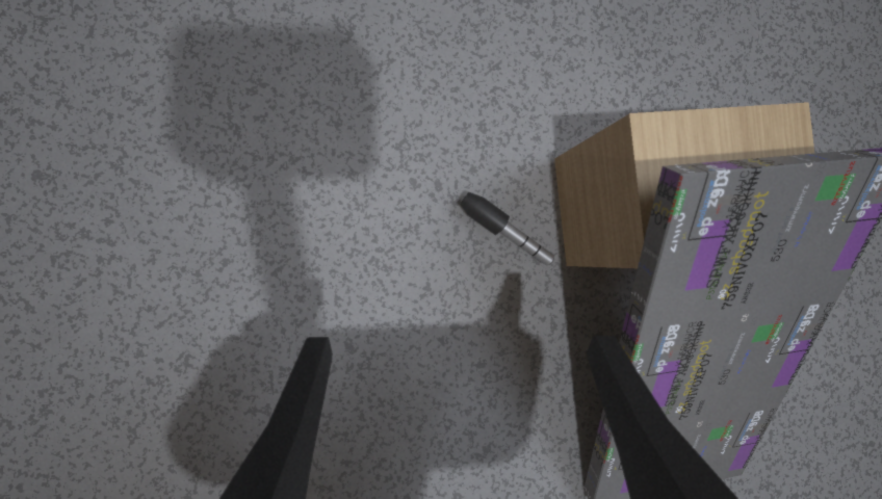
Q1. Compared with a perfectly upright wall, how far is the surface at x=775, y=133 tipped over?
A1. 90 deg

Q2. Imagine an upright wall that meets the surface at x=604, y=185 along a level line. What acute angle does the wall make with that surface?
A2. 0 deg

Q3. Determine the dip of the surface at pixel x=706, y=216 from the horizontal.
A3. 29 deg

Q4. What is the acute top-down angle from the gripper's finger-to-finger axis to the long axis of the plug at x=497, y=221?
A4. 35 deg

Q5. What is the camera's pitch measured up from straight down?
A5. 8 deg

